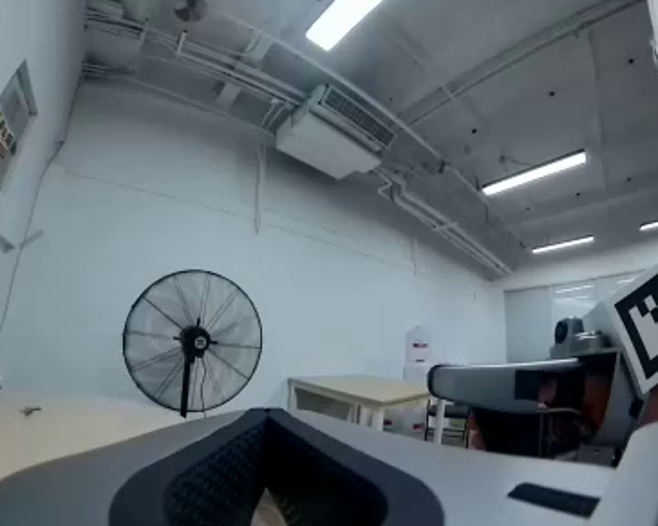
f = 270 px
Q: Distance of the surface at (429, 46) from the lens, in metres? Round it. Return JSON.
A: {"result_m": 2.17}
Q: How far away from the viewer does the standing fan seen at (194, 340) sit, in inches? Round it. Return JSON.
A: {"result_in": 52}
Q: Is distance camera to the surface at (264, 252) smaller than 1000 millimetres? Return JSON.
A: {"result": false}
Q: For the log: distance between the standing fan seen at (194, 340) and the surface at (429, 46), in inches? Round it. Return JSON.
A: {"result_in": 121}
